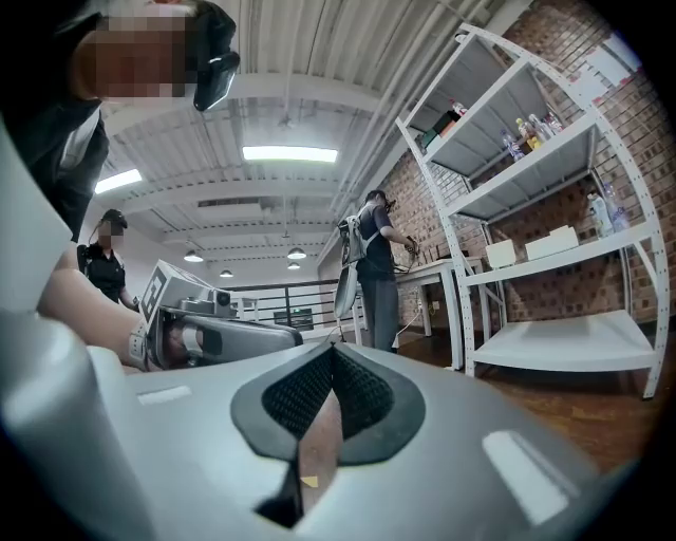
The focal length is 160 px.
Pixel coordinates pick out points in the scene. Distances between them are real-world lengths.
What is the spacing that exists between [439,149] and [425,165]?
14.8 centimetres

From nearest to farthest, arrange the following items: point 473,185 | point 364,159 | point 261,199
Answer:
point 473,185 < point 364,159 < point 261,199

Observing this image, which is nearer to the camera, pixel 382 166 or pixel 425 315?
pixel 425 315

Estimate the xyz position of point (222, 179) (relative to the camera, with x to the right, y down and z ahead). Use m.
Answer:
(-2.205, -1.697, 2.436)

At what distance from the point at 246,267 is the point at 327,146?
164.86 inches

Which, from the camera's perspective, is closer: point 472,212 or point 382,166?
point 472,212

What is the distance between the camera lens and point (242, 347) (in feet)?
0.342

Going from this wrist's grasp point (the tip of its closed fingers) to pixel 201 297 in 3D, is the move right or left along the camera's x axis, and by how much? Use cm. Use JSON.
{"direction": "left", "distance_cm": 15.0}

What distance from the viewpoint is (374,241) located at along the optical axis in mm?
1231

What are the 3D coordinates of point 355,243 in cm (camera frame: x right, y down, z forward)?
(14.9, -19.8, 130.0)

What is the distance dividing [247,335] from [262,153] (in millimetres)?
2202

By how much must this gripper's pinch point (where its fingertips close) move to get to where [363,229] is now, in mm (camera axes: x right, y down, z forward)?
(226, -364, 1176)

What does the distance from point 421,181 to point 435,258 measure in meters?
0.946

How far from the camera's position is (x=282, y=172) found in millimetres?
2642

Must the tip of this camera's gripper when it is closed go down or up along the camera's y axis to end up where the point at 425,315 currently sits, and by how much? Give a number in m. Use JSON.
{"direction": "down", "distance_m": 0.497}

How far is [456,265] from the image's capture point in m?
0.791

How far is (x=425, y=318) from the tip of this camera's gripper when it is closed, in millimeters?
1927

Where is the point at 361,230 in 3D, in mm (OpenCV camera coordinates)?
(204, -306, 1304)

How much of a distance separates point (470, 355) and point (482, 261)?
2.840 feet

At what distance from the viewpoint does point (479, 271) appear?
1.102m

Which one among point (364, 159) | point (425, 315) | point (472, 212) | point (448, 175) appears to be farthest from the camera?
point (364, 159)

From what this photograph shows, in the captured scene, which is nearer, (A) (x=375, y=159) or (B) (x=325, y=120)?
(B) (x=325, y=120)

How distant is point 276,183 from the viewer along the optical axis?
8.883ft

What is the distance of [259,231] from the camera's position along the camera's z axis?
161.26 inches

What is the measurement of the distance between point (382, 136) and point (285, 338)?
263.4 cm

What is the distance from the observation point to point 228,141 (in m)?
1.765

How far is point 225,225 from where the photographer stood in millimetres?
3813
